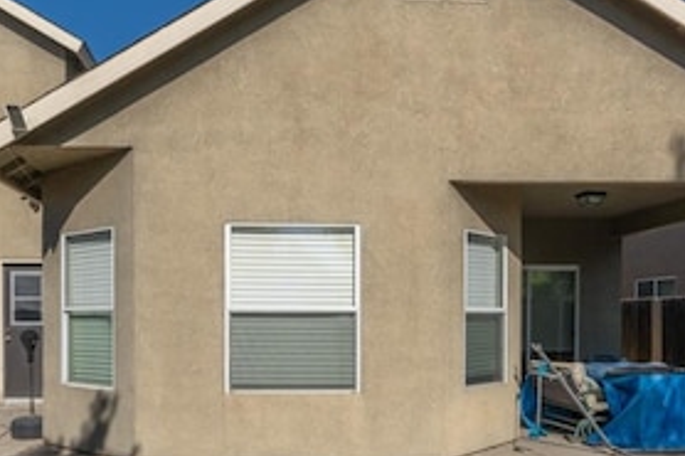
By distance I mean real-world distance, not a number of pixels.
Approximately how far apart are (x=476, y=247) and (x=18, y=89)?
332 inches

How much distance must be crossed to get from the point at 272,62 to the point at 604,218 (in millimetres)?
6820

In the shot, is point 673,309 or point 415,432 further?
point 673,309

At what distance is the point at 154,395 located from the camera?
25.5 feet

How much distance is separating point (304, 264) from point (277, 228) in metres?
0.45

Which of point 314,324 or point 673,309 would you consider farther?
point 673,309

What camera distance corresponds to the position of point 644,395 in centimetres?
939

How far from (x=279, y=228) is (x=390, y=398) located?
2012mm

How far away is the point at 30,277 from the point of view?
42.7 ft

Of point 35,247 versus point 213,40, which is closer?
point 213,40

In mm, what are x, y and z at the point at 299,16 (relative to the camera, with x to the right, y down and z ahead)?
(-445, -2071, 8269)

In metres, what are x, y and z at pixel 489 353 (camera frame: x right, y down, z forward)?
(1.60, 1.40, 8.99)

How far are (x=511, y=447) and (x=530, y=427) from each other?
118 centimetres

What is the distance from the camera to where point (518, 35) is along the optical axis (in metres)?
8.52

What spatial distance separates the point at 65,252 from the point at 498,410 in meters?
5.10

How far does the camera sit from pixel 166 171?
314 inches

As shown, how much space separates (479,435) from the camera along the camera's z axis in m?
8.66

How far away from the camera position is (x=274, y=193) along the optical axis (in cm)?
806

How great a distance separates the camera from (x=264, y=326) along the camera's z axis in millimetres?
7972

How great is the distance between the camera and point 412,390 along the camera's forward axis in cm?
806

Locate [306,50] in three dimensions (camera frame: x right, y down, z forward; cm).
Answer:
(-37, -173, 823)
